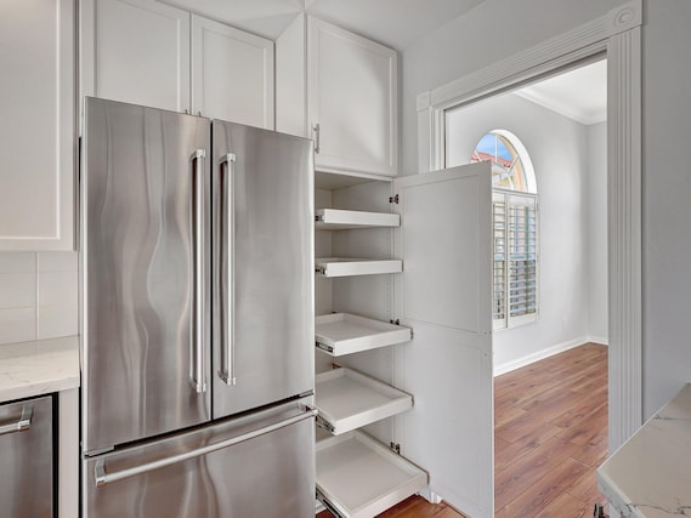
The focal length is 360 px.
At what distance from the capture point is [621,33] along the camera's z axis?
1.31m

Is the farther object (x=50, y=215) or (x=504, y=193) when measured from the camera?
(x=504, y=193)

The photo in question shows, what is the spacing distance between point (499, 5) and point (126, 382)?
2134 mm

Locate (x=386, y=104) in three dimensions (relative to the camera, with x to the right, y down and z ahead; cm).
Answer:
(23, -87, 205)

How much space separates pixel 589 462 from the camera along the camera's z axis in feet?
7.31

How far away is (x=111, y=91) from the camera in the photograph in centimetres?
143

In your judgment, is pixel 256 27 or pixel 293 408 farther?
pixel 256 27

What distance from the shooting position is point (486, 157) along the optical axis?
142 inches

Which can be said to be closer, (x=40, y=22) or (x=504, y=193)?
(x=40, y=22)

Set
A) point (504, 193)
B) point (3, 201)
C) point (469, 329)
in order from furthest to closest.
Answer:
point (504, 193)
point (469, 329)
point (3, 201)

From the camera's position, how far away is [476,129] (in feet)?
11.1

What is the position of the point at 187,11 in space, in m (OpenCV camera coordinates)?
(-0.72, -1.13, 1.62)

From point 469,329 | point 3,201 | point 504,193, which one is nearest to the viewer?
point 3,201

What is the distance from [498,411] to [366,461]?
139 centimetres

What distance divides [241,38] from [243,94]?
280mm

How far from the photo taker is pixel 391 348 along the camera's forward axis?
6.99 feet

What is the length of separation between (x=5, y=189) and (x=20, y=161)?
0.11 meters

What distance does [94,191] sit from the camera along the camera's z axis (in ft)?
3.51

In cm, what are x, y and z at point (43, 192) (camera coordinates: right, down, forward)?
(-112, -25, 129)

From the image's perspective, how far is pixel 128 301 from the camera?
3.66 feet

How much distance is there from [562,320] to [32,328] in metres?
4.85

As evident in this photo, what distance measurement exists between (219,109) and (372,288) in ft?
4.24

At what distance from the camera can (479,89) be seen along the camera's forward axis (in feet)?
5.74
